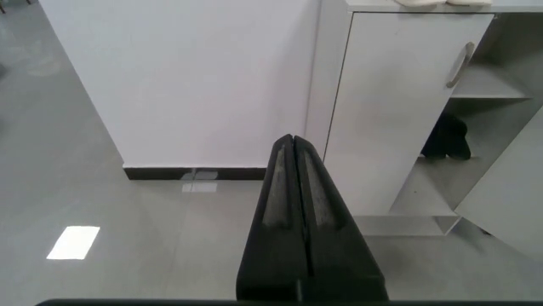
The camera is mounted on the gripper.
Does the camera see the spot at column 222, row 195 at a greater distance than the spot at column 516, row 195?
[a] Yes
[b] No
a
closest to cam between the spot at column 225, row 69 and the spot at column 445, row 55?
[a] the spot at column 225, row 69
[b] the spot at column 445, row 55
b
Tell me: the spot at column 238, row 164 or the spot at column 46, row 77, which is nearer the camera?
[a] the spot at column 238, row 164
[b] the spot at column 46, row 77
a
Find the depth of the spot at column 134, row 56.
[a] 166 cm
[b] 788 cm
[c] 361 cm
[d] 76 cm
d
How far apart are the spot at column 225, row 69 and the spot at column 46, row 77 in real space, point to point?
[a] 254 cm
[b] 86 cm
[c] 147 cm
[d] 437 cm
c
